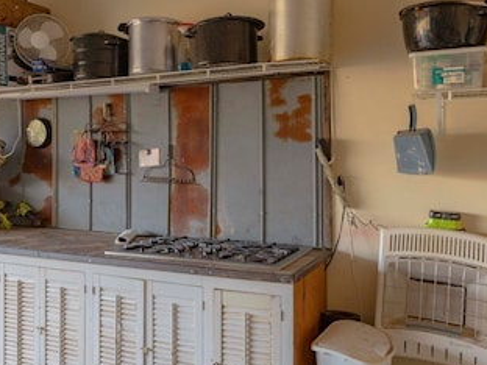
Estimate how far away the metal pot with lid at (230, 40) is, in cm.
253.5
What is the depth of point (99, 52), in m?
2.930
